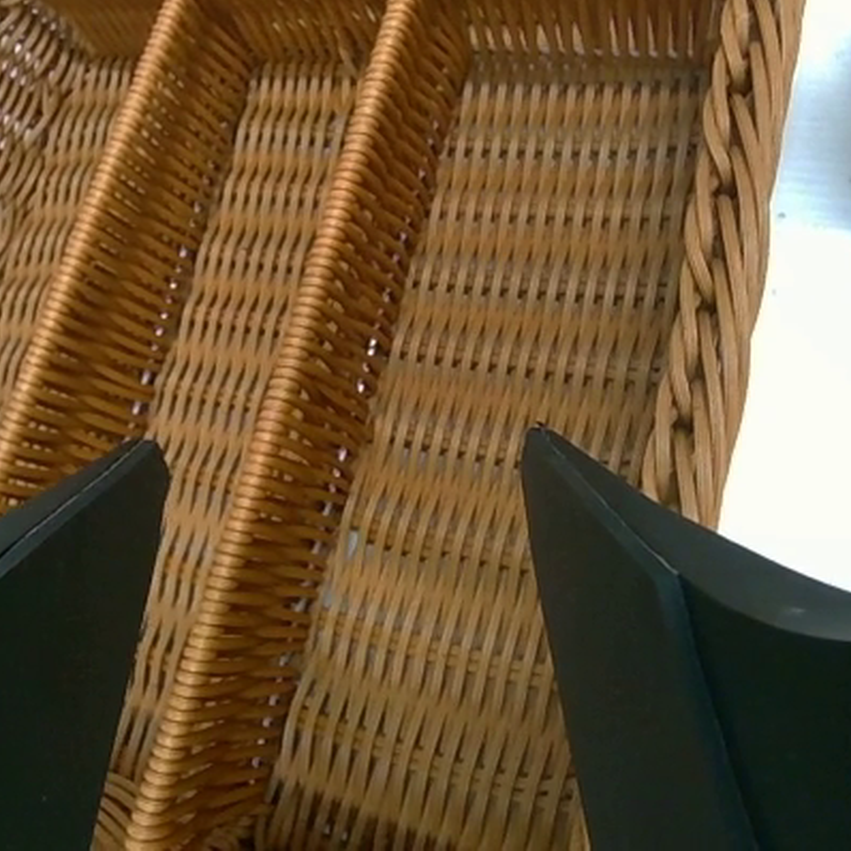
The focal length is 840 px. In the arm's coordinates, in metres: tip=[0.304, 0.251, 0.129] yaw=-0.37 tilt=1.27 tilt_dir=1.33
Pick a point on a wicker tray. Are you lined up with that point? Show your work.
Wicker tray: pixel (349, 176)
Spot straight below the gripper: (493, 533)
Gap right in the image ≈ -0.019 m
Gap up in the image ≈ 0.089 m
Image right, in the arm's axes = (cos(yaw), sin(yaw)) = (cos(-0.37), sin(-0.37)) = (0.932, -0.362)
Image up, in the arm's axes = (-sin(yaw), cos(yaw)) = (0.362, 0.932)
Move = gap right · image right + gap up · image up = -0.019 · (0.932, -0.362) + 0.089 · (0.362, 0.932) = (0.015, 0.090) m
Target = tip + move = (0.304, 0.251) + (0.015, 0.090) = (0.319, 0.341) m
Distance to move = √(0.015² + 0.090²) = 0.091 m
Lined up (within 0.02 m)? 0.091 ≥ 0.02, so no
